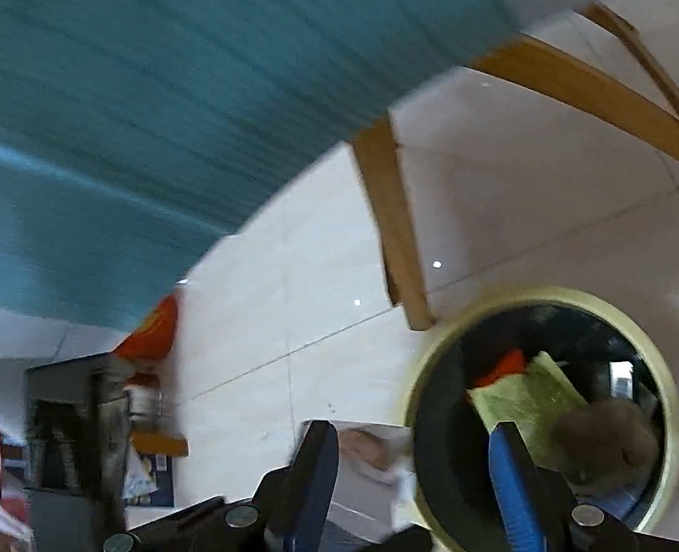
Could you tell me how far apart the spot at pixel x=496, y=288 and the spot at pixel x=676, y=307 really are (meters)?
~0.270 meters.
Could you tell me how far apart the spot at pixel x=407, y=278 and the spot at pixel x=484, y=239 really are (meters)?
~0.184 meters.
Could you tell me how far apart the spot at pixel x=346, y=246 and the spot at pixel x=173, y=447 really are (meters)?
~0.877 meters.
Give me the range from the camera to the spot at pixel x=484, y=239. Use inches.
~25.8 inches.
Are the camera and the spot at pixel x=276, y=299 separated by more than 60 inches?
Nope.
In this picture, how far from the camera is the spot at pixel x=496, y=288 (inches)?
~24.3 inches.
